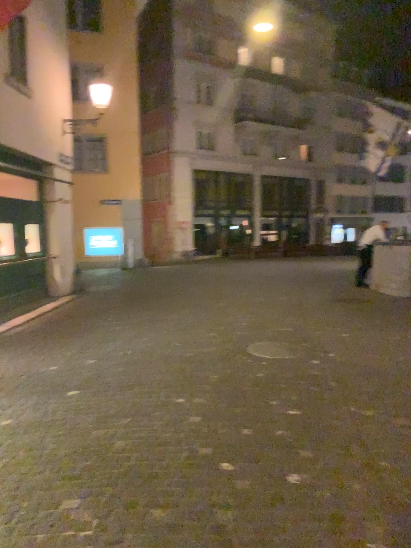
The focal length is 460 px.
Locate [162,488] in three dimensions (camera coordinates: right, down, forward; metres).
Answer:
(-0.25, 1.30, 2.69)

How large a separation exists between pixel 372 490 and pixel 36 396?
3053 millimetres

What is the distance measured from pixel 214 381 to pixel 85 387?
1.25 metres

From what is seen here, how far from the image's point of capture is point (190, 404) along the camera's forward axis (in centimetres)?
393

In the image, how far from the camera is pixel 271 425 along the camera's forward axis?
3.53 meters

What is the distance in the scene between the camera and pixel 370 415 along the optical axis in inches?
147

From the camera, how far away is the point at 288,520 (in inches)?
95.1

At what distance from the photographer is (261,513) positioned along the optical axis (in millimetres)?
2465

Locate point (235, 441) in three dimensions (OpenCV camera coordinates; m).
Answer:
(0.22, 1.24, 3.27)

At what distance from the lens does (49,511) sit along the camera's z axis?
8.21 feet

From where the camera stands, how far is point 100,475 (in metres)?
2.85

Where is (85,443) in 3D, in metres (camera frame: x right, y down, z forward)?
(-0.86, 1.27, 3.30)

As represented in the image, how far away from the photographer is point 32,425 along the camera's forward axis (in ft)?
12.0

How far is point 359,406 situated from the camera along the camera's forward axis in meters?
3.90
